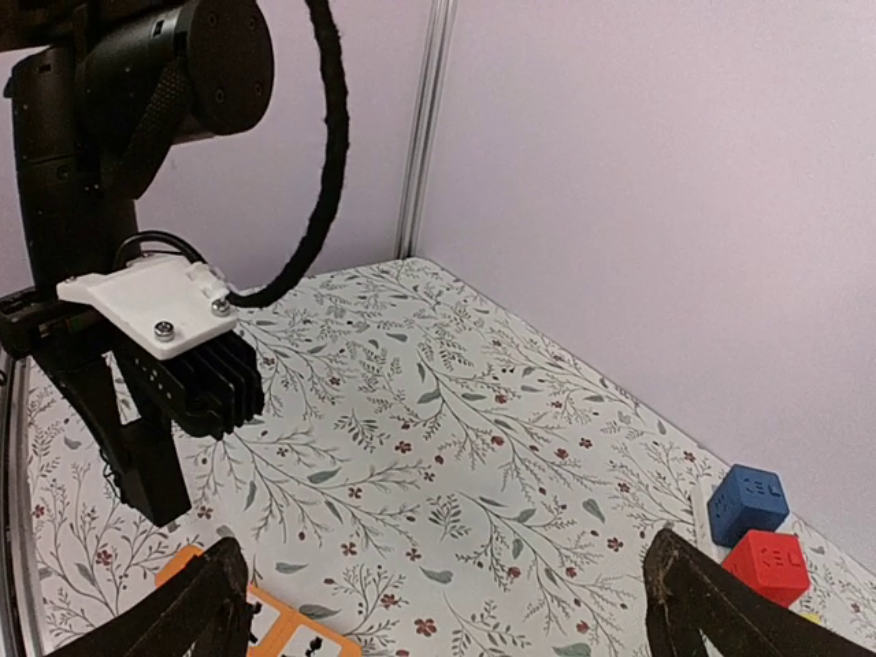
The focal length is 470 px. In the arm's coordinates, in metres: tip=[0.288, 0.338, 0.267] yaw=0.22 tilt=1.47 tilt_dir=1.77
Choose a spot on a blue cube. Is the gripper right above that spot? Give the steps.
Blue cube: pixel (746, 500)
Going straight down, the gripper lands: below the picture
Offset right in the picture ≈ 0.305 m
Offset up in the picture ≈ 0.156 m
Picture right, in the arm's axes = (cos(yaw), sin(yaw)) = (cos(0.22), sin(0.22)) = (0.976, 0.218)
Picture up, in the arm's axes = (-sin(yaw), cos(yaw)) = (-0.218, 0.976)
Move = offset right × picture right + offset up × picture up = 0.305 × (0.976, 0.218) + 0.156 × (-0.218, 0.976) = (0.264, 0.219) m
Target = tip + move = (0.288, 0.338) + (0.264, 0.219) = (0.552, 0.557) m
Distance to move = √(0.264² + 0.219²) = 0.343 m
Lined up (within 0.02 m)? 0.343 ≥ 0.02, so no
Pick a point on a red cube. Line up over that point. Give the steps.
Red cube: pixel (764, 564)
Going straight down, the gripper lands: below the picture
Offset right in the picture ≈ 0.290 m
Offset up in the picture ≈ 0.087 m
Picture right, in the arm's axes = (cos(yaw), sin(yaw)) = (cos(0.22), sin(0.22)) = (0.976, 0.218)
Picture up, in the arm's axes = (-sin(yaw), cos(yaw)) = (-0.218, 0.976)
Move = offset right × picture right + offset up × picture up = 0.290 × (0.976, 0.218) + 0.087 × (-0.218, 0.976) = (0.264, 0.148) m
Target = tip + move = (0.288, 0.338) + (0.264, 0.148) = (0.552, 0.486) m
Distance to move = √(0.264² + 0.148²) = 0.303 m
Already lined up (within 0.02 m)? 0.303 ≥ 0.02, so no
